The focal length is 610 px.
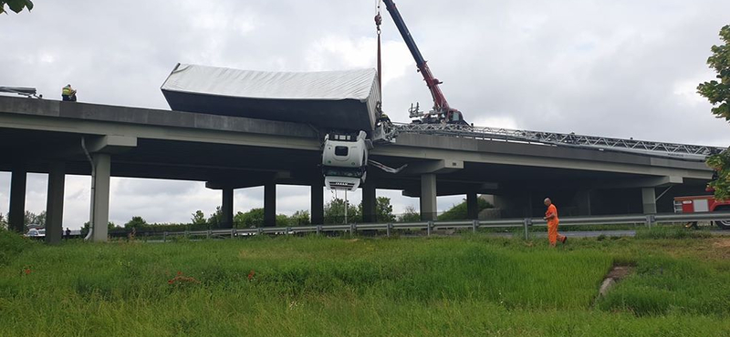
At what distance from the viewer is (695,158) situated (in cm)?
4803

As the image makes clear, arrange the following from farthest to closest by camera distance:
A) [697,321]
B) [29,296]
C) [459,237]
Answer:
[459,237]
[29,296]
[697,321]

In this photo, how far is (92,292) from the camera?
9836mm

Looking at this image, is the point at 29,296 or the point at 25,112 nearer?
the point at 29,296

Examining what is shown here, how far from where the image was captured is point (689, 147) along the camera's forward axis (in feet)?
159

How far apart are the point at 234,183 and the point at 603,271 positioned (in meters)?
42.6

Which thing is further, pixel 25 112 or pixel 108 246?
pixel 25 112

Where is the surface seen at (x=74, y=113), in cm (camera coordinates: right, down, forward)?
(-1361, -259, 2847)

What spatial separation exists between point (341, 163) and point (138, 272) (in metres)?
23.2

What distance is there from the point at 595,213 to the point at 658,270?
5580cm

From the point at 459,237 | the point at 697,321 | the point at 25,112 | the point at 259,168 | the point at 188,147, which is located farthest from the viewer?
the point at 259,168

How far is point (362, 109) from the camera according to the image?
109 feet

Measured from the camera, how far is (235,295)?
9.68 metres

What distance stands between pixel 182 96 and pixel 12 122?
8434 mm

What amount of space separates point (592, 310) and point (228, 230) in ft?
83.8

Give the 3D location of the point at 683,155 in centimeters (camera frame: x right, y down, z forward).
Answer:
(2472, -103, 4725)

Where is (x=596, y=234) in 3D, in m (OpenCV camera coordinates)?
(7.51, 2.15, 19.73)

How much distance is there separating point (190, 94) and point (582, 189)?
130ft

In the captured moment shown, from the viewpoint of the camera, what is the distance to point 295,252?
664 inches

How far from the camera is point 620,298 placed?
28.7 ft

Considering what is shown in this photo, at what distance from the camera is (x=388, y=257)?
45.3ft

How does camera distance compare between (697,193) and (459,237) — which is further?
(697,193)

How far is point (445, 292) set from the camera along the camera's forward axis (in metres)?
9.90
